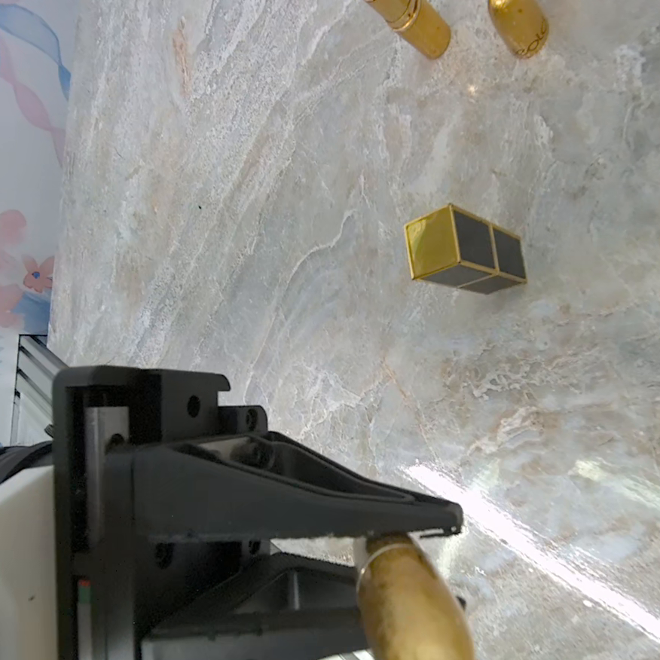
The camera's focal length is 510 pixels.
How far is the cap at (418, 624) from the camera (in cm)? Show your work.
True span ≈ 1.9 cm
Endpoints: (366, 643), (462, 609)
Apparent span = √((462 - 366)² + (643 - 609)²) = 102 px
Depth = focal length × true span / apparent span = 510 × 1.9 / 102 = 9.5 cm
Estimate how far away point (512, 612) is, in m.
0.27
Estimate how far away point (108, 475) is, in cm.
12.5
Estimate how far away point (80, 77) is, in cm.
51.3
